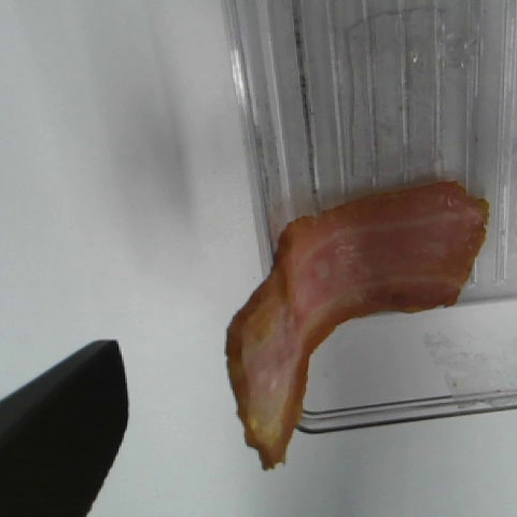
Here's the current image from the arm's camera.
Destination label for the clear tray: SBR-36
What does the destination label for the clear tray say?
The label for the clear tray says SBR-36.
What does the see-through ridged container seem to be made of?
Clear plastic
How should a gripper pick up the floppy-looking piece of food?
Grip it gently near its middle so it doesn't tear or slip.
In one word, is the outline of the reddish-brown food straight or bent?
Bent
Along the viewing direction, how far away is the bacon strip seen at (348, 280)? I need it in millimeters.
186 mm.
